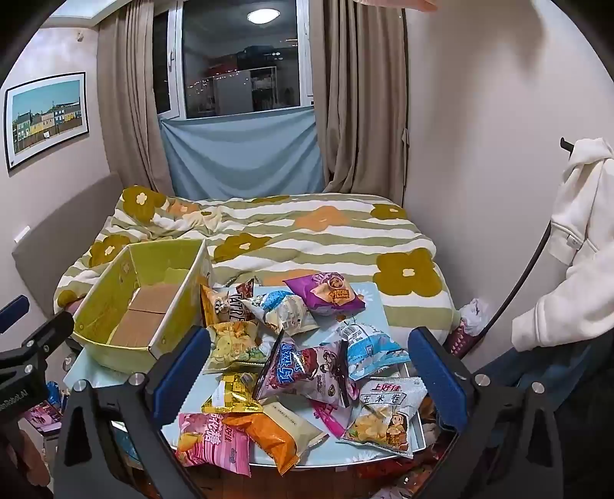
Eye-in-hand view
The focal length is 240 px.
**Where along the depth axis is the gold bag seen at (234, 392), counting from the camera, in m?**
The depth of the gold bag seen at (234, 392) is 0.271 m.

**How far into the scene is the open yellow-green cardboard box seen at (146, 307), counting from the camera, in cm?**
The distance from the camera to the open yellow-green cardboard box seen at (146, 307) is 47.1 cm.

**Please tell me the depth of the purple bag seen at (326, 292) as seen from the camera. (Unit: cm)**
Along the camera's viewing axis, the purple bag seen at (326, 292) is 43.6 cm out.

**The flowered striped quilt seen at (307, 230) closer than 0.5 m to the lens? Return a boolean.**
false

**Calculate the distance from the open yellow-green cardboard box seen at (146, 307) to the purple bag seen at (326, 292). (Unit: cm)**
Between the open yellow-green cardboard box seen at (146, 307) and the purple bag seen at (326, 292), the distance is 43.5 cm.

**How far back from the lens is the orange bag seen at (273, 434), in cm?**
The orange bag seen at (273, 434) appears at a camera distance of 22.5 cm.

